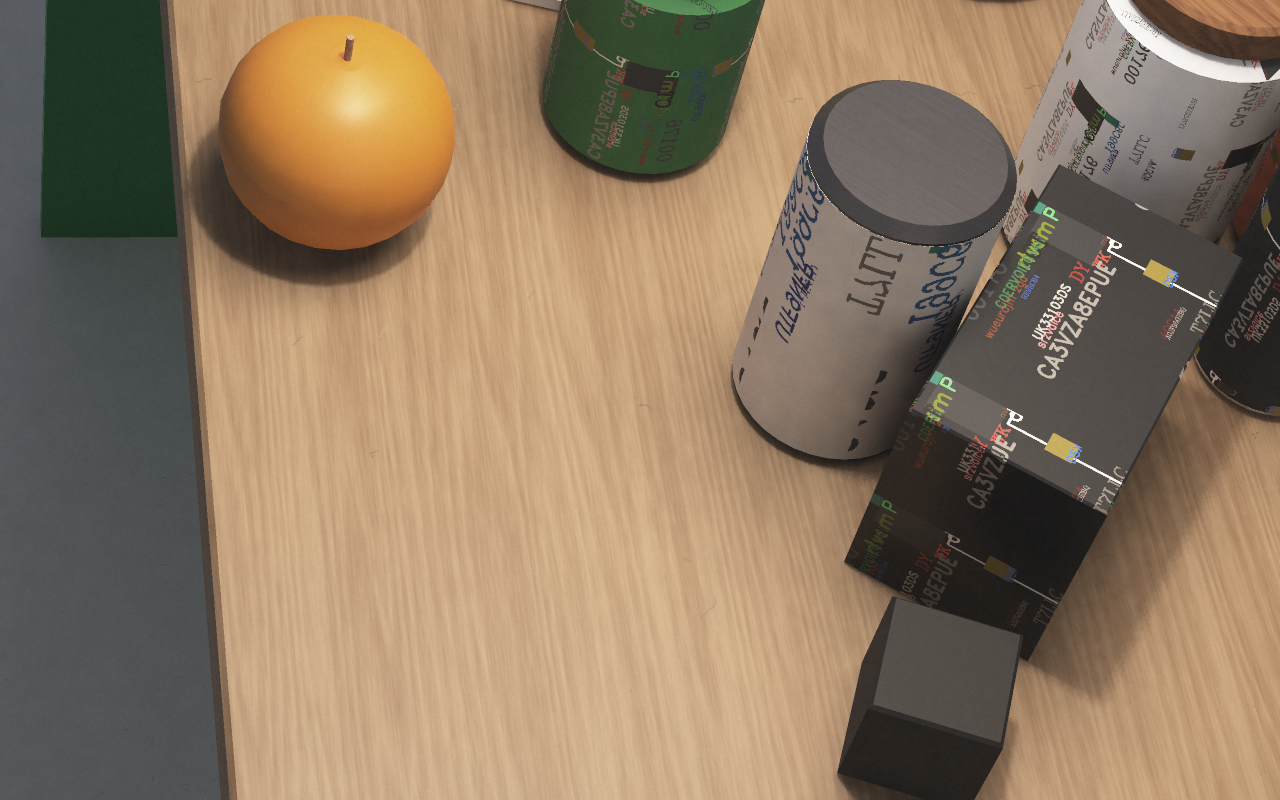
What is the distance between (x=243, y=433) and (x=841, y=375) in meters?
0.19

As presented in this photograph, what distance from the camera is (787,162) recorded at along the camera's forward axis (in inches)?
41.46

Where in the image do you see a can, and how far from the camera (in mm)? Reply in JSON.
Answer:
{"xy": [871, 266], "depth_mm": 894}

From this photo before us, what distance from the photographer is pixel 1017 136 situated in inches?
42.56

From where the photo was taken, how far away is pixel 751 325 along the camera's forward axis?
0.96m

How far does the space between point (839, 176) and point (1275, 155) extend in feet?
0.72

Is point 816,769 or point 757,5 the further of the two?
point 757,5

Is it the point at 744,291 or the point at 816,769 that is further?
the point at 744,291

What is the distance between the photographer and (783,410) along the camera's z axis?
961mm

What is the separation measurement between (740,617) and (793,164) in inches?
7.67

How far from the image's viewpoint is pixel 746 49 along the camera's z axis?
1004 millimetres

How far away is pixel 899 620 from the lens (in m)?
0.89

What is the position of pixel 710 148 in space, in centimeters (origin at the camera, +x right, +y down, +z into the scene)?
(2.5, -8.9, 103.7)

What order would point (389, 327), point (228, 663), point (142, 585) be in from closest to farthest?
point (228, 663) → point (389, 327) → point (142, 585)

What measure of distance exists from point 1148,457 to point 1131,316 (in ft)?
0.30

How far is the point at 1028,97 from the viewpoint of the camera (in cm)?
109.4

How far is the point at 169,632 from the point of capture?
75.16 inches

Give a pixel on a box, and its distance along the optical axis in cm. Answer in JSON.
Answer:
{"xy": [1040, 408], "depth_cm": 89.6}

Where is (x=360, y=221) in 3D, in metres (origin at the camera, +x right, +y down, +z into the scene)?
(-0.091, -0.058, 0.955)
